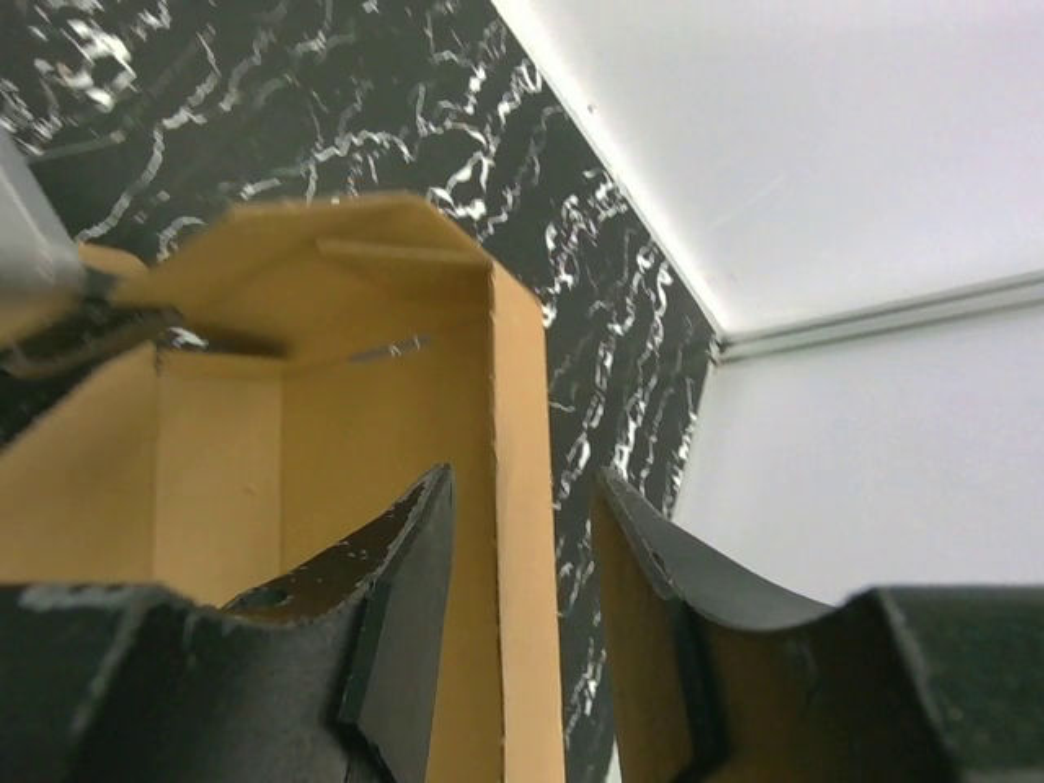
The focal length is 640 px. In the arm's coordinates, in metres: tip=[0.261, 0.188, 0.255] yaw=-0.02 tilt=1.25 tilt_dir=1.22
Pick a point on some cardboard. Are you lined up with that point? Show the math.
Cardboard: at (201, 473)
Where the gripper would land if lowered straight down: (195, 523)
Offset right in the image ~ 0.000 m
Offset up in the image ~ 0.023 m
Image right, in the arm's axes = (cos(yaw), sin(yaw)) = (cos(-0.02), sin(-0.02)) = (1.000, -0.020)
Image up, in the arm's axes = (-sin(yaw), cos(yaw)) = (0.020, 1.000)
Move = offset right * image right + offset up * image up = 0.000 * (1.000, -0.020) + 0.023 * (0.020, 1.000) = (0.000, 0.023) m
Goal = tip + move = (0.261, 0.188) + (0.000, 0.023) = (0.261, 0.211) m
Distance to move = sqrt(0.000**2 + 0.023**2) = 0.023 m
Lined up (within 0.02 m)? 0.023 >= 0.02, so no
